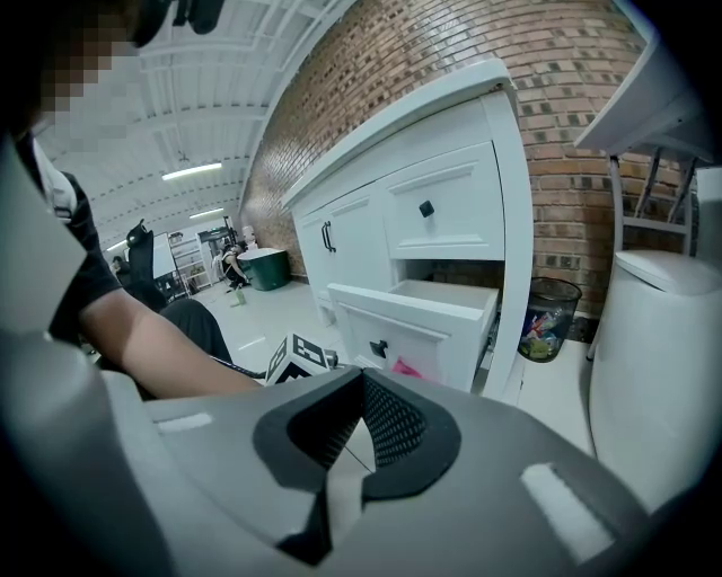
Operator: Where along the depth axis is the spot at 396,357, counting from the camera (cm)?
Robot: Estimated at 28.4 cm.
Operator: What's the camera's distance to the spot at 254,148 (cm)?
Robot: About 255.7 cm.
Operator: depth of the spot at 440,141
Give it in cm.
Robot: Maybe 26.5 cm.
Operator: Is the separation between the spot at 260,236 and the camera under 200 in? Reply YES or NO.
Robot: YES
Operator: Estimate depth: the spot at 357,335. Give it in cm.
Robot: Approximately 35.5 cm.
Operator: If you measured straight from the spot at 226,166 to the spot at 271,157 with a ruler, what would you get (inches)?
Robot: approx 94.0 in
